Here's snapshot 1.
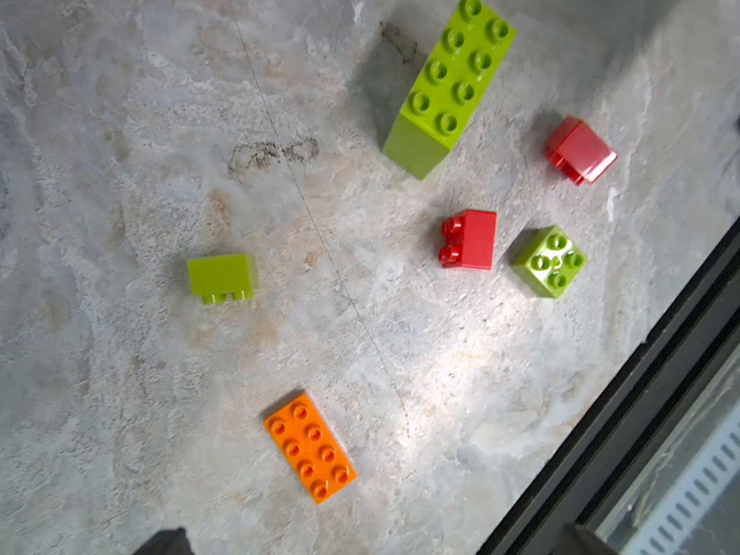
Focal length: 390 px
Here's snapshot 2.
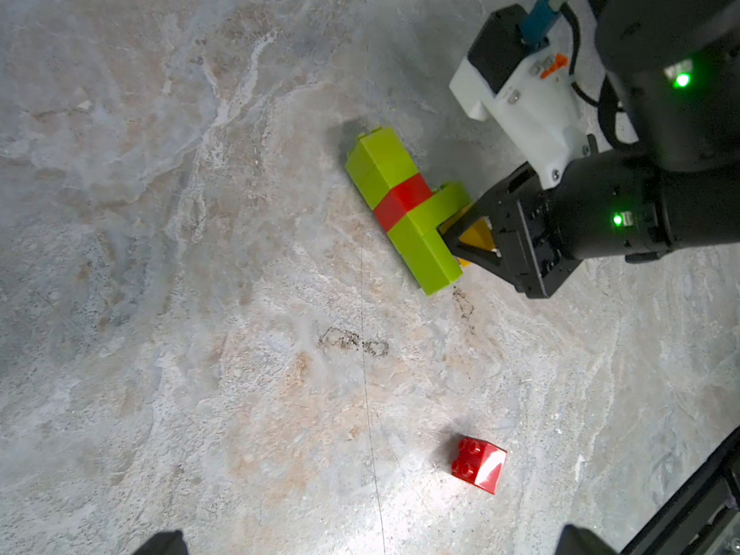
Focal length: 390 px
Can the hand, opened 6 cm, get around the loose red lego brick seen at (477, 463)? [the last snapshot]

yes

